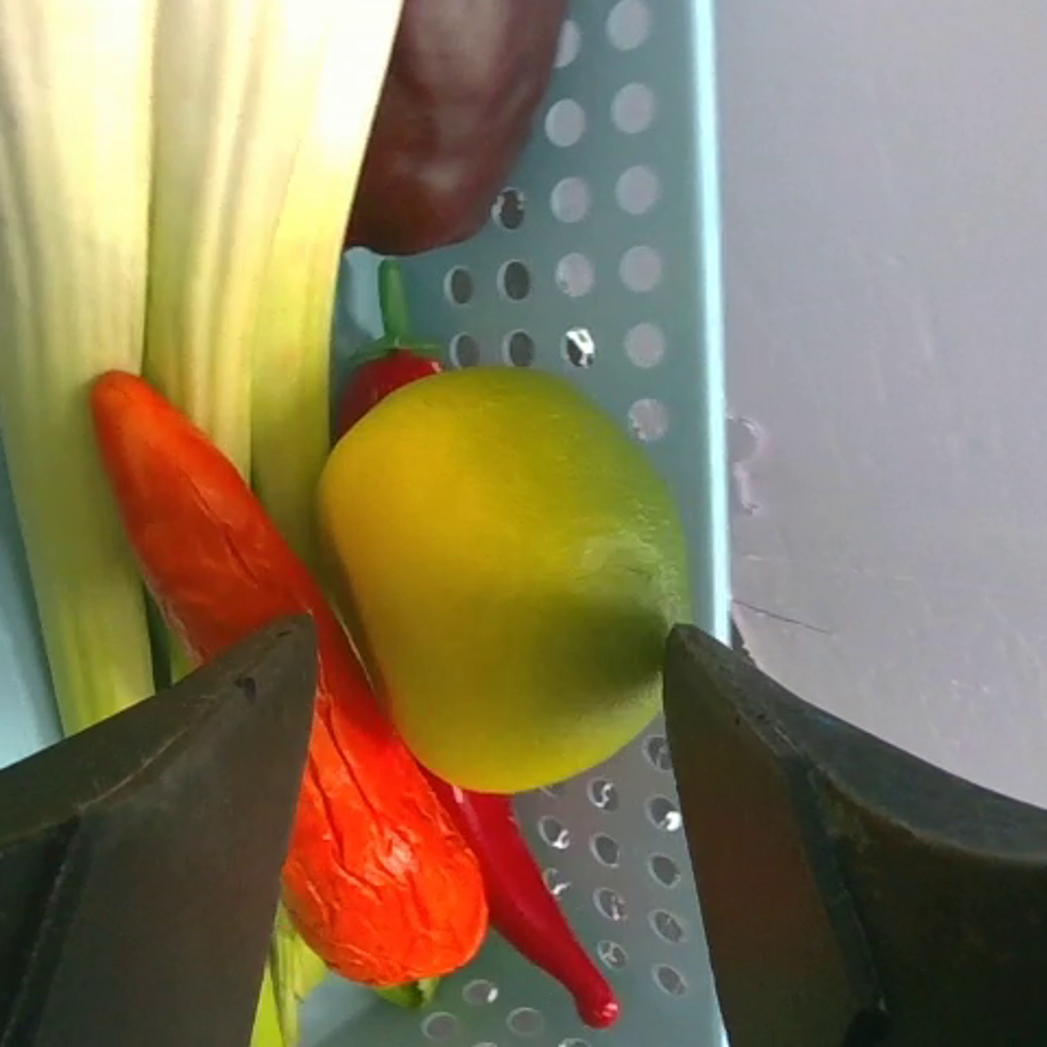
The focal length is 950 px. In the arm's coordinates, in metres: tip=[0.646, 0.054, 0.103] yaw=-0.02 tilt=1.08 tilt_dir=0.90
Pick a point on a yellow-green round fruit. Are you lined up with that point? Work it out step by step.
Yellow-green round fruit: pixel (504, 546)
Going straight down, the gripper lands at: (482, 644)
Offset right in the picture ≈ 0.000 m
Offset up in the picture ≈ 0.016 m
Picture right, in the arm's axes = (cos(yaw), sin(yaw)) = (cos(-0.02), sin(-0.02)) = (1.000, -0.020)
Picture up, in the arm's axes = (-sin(yaw), cos(yaw)) = (0.020, 1.000)
Move = offset right · picture right + offset up · picture up = 0.000 · (1.000, -0.020) + 0.016 · (0.020, 1.000) = (0.000, 0.016) m
New position = tip + move = (0.646, 0.054) + (0.000, 0.016) = (0.646, 0.070) m
Distance to move = √(0.000² + 0.016²) = 0.016 m
Lined up (within 0.02 m)? 0.016 < 0.02, so yes
